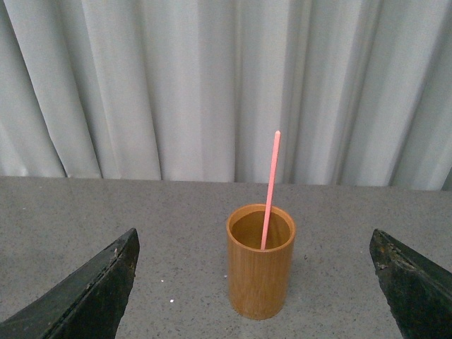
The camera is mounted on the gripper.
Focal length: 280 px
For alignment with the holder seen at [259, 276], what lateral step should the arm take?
2.9 centimeters right.

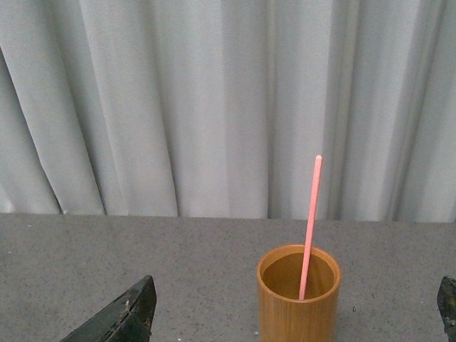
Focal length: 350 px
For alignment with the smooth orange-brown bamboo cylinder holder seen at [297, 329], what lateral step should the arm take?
2.4 centimeters right.

